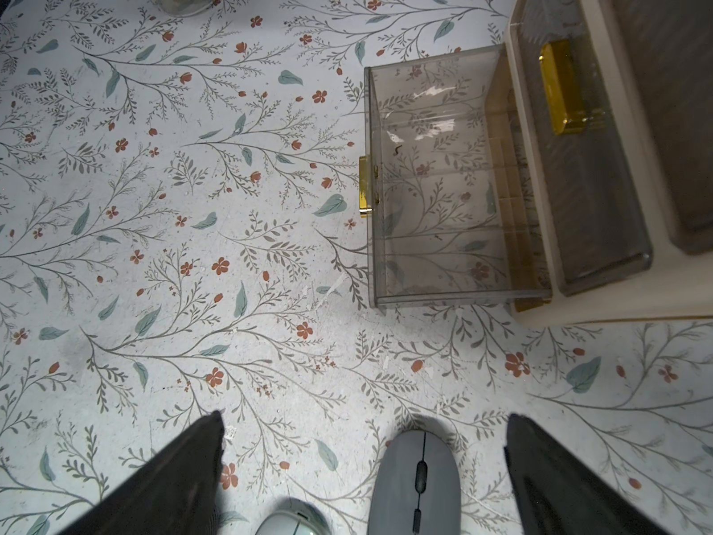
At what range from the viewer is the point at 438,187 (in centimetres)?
28.5

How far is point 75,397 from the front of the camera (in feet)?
0.939

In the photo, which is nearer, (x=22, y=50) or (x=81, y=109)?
(x=81, y=109)

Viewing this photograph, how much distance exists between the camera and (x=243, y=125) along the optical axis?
33.6 centimetres

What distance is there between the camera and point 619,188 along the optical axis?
12.1 centimetres

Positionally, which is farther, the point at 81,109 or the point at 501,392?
the point at 81,109

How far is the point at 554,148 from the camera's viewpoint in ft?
0.548

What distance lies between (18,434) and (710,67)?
499 millimetres

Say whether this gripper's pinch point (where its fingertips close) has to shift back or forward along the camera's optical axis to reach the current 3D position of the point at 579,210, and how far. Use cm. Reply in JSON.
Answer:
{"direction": "forward", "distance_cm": 5.3}

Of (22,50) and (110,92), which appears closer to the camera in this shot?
(110,92)

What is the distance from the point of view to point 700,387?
216 millimetres

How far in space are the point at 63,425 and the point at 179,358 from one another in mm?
117

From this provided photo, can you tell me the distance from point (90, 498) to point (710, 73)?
0.442m

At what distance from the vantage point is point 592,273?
14.1cm

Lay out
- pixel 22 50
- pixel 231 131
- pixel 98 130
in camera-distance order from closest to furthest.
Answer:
pixel 231 131 → pixel 98 130 → pixel 22 50

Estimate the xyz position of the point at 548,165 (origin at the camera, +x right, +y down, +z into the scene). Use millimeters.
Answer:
(115, -57, 173)

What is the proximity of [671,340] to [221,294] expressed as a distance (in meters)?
0.383

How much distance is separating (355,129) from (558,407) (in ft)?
0.978

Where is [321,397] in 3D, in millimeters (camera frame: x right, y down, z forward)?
(-29, 101, 255)

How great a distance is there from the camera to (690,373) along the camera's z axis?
0.219 m

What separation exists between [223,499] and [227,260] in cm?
18.8

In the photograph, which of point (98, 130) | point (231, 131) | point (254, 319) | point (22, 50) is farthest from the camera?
point (22, 50)

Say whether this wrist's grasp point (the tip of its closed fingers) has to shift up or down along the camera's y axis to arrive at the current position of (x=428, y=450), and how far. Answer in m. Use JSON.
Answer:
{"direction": "down", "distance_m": 0.074}

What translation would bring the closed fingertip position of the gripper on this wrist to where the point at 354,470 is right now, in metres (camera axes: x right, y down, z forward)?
(-0.006, 0.100, 0.143)

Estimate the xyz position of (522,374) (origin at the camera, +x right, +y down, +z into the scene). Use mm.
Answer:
(133, 80, 237)

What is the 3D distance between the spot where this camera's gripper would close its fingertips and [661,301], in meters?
0.117

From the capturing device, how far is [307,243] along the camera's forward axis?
29.1cm
